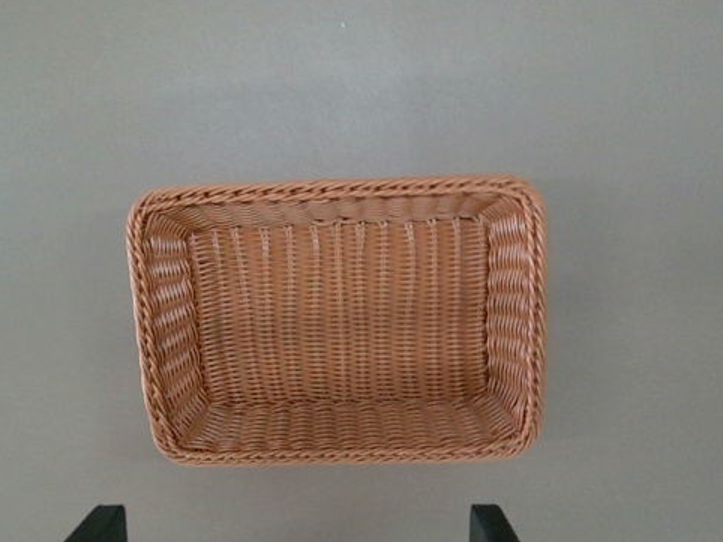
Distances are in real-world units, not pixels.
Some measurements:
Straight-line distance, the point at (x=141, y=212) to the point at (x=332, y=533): 365 millimetres.
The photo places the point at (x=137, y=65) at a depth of 516 millimetres.
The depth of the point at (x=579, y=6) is 515 millimetres.
